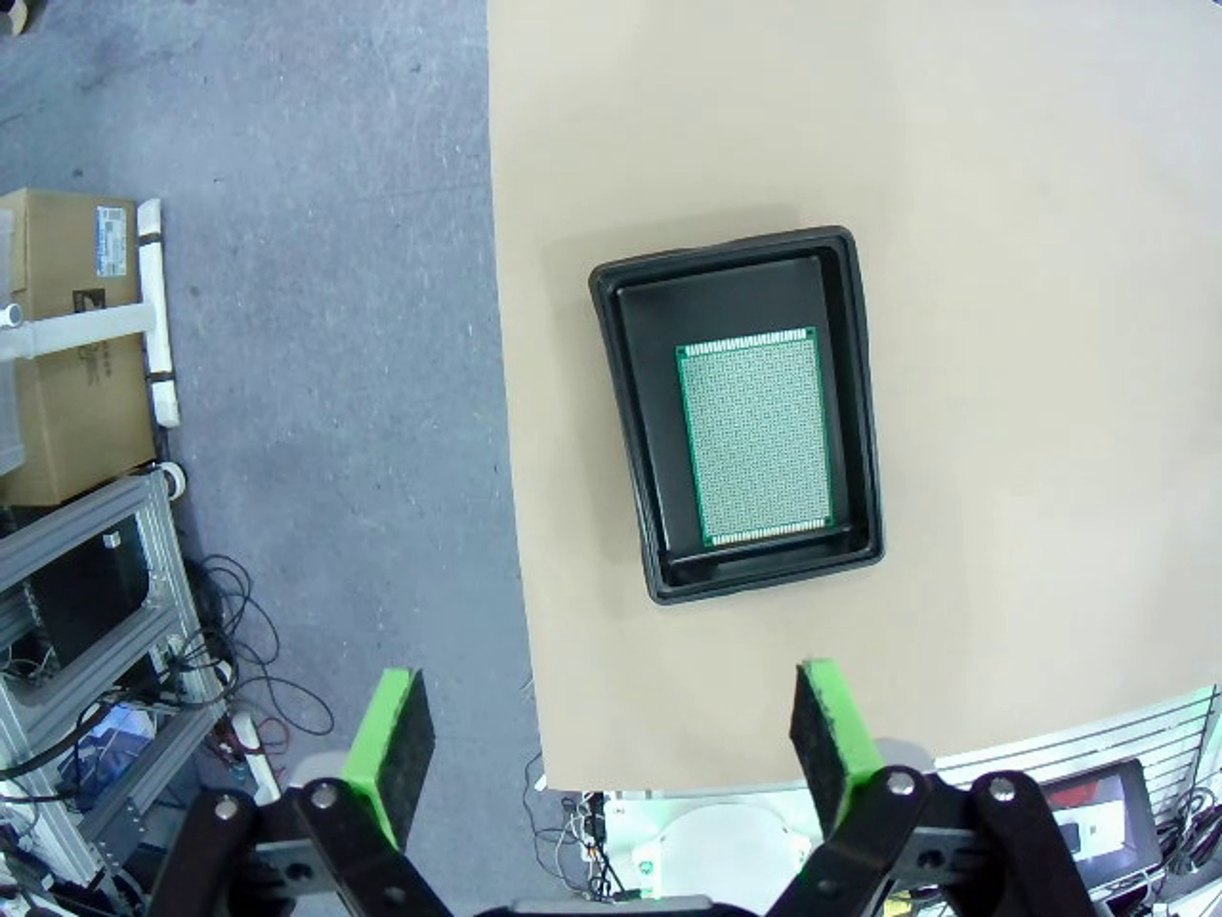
**Question:** Give your best guess for how wide the black ESD tray is. Give it in mm. Reply in plain English.
**Answer:** 133 millimeters wide.

**Question:** Say which is more distant from the camera: the black ESD tray or the cardboard box at <83, 400>. Reply in plain English.
**Answer:** Looks like the cardboard box.

**Question:** The black ESD tray at <760, 285> from the cardboard box at <83, 400>, distance? Give it in mm. Reply in plain English.
**Answer:** Straight line: 1320 millimeters.

